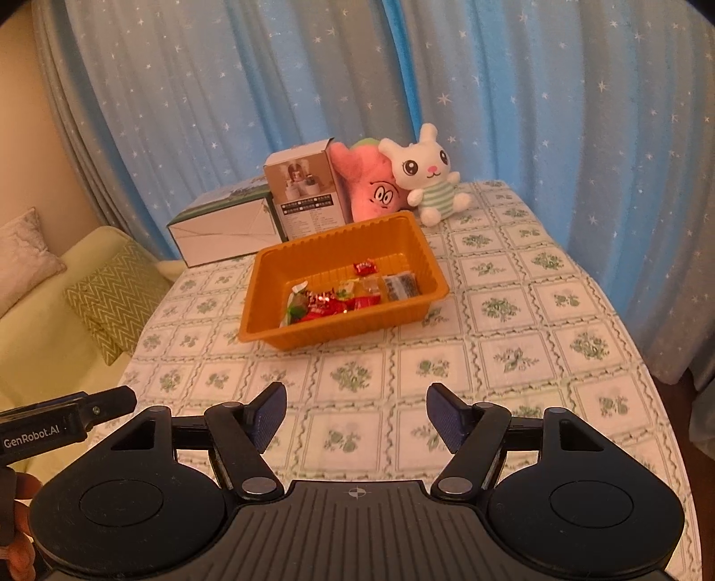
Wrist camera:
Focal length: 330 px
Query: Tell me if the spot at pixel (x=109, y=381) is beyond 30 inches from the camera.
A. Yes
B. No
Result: A.
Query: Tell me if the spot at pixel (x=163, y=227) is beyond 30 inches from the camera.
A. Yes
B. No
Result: A.
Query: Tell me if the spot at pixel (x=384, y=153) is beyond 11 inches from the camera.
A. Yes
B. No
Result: A.
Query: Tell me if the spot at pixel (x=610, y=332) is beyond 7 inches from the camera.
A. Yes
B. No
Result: A.
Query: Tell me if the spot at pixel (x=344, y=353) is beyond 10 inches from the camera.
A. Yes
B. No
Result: A.
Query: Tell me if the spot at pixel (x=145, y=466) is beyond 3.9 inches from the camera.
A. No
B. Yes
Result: A.
